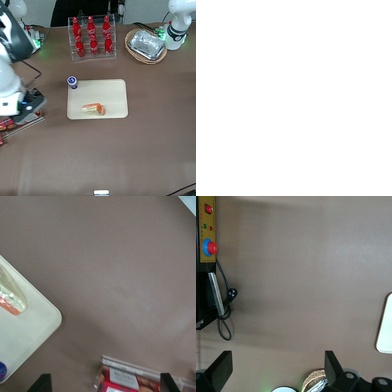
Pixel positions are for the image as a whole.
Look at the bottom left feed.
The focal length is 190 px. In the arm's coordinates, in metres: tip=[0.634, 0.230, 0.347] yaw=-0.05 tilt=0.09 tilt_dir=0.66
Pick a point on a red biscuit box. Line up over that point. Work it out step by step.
Red biscuit box: pixel (130, 385)
Where the gripper would land: (107, 322)
Offset right in the image ≈ 0.051 m
Offset up in the image ≈ -0.137 m
Image right, in the arm's axes = (cos(yaw), sin(yaw)) = (cos(-0.05), sin(-0.05)) = (0.999, -0.050)
Image up, in the arm's axes = (-sin(yaw), cos(yaw)) = (0.050, 0.999)
Move = offset right · image right + offset up · image up = 0.051 · (0.999, -0.050) + (-0.137) · (0.050, 0.999) = (0.044, -0.139) m
Goal = tip + move = (0.634, 0.230) + (0.044, -0.139) = (0.678, 0.091) m
Length of the move = √(0.044² + (-0.139)²) = 0.146 m
Lined up before moving (within 0.02 m)? 0.146 ≥ 0.02, so no
